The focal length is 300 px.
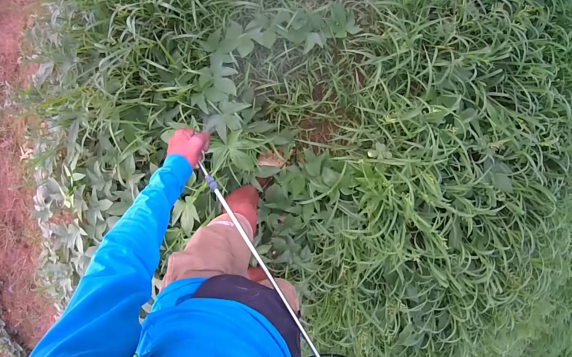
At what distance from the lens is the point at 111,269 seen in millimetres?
334

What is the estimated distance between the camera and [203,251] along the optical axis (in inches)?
22.79

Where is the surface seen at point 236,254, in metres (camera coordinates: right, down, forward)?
(-0.108, 0.167, 0.632)

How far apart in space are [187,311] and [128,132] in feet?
2.02

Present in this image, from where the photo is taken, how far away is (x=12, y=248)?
1.35 meters

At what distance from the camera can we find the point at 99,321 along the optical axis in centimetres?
22.3

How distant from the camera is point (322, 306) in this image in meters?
1.03

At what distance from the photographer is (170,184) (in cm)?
47.7

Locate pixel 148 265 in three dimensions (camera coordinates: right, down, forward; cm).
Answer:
(-20.4, 12.9, 39.5)

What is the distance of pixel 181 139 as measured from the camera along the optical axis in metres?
0.52

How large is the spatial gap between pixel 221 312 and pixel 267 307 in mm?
100

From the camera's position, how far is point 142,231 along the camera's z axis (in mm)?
404

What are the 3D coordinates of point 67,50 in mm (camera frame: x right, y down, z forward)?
(-664, -446, 693)

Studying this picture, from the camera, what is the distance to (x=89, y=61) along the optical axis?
2.511 ft
